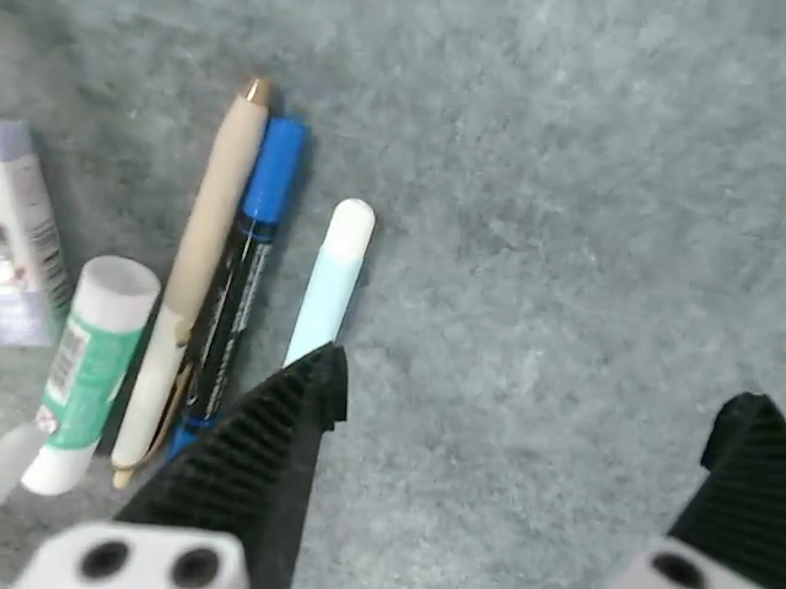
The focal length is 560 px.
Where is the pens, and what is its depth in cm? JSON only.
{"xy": [264, 209], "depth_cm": 14.0}
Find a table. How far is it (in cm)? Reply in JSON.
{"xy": [553, 184], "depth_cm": 14.2}
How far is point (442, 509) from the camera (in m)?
0.193
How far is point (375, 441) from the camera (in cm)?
18.1
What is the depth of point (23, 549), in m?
0.208
